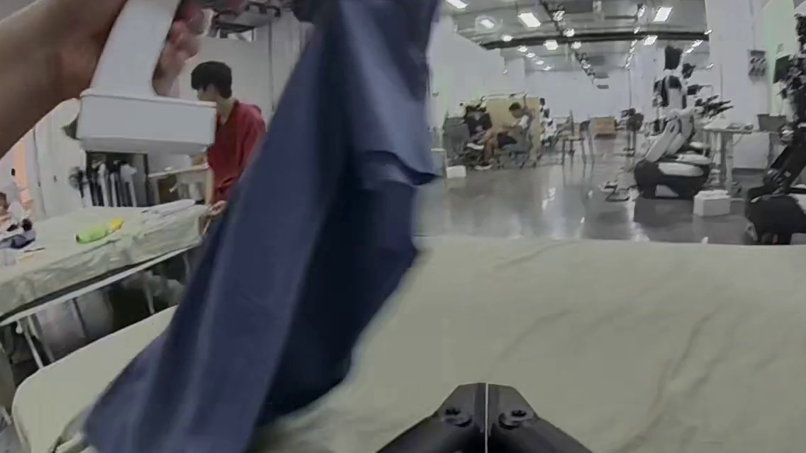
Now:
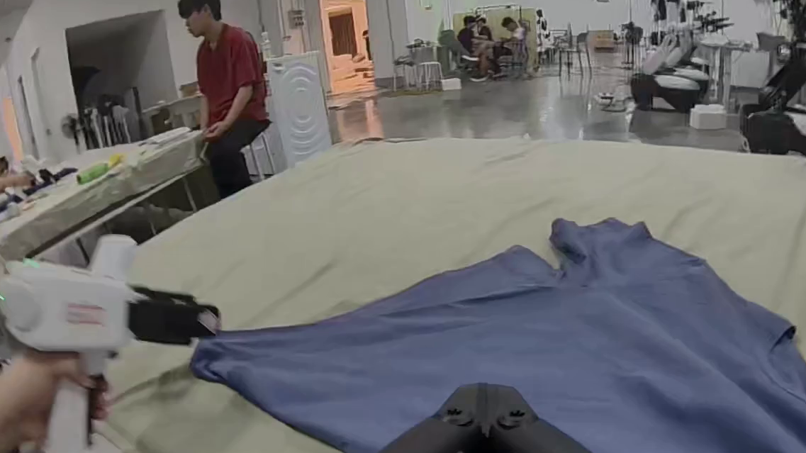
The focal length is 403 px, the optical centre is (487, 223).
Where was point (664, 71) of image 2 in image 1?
[667, 158]
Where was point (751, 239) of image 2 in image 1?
[776, 345]
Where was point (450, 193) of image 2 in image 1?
[462, 300]
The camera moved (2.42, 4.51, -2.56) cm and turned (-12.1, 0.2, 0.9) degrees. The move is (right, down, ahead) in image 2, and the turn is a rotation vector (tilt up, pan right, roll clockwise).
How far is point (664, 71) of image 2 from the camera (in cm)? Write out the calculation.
In image 1: (667, 158)
Lens distortion: too large to triangulate
Estimated depth: about 379.0 cm
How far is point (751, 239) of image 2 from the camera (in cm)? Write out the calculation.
In image 1: (776, 345)
Lens distortion: too large to triangulate
Estimated depth: about 55.1 cm
